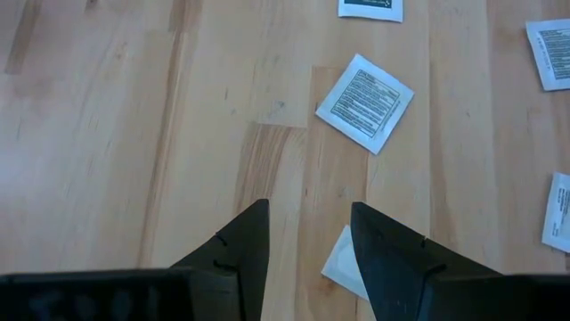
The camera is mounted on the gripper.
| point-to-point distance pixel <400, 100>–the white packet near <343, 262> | 4.7 inches |
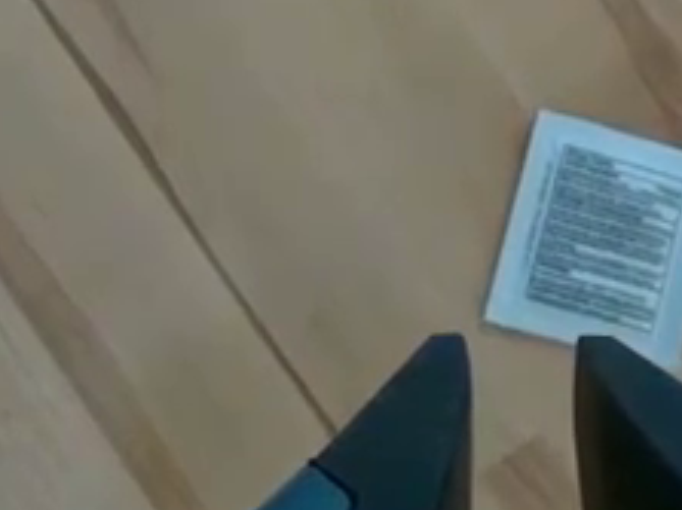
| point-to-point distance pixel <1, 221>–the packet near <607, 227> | 5.9 inches |
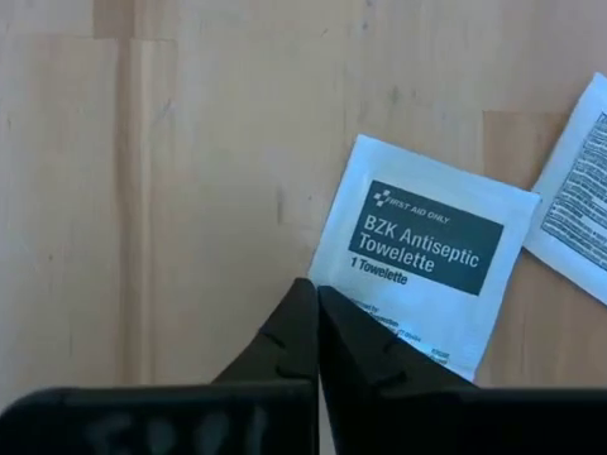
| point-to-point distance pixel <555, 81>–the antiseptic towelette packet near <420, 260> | 2.2 inches |
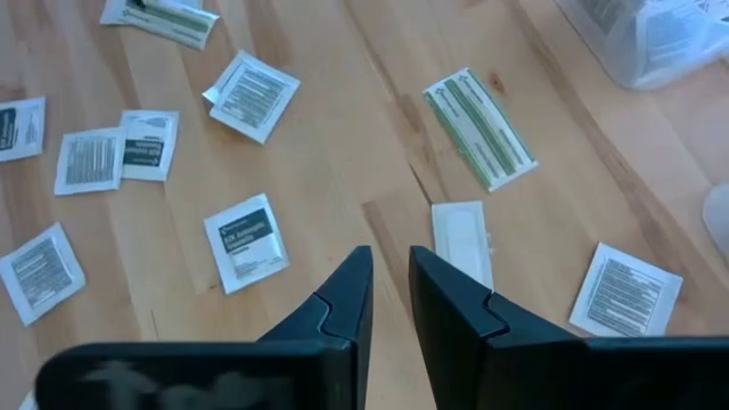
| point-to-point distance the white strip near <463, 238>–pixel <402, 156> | 2.8 inches |
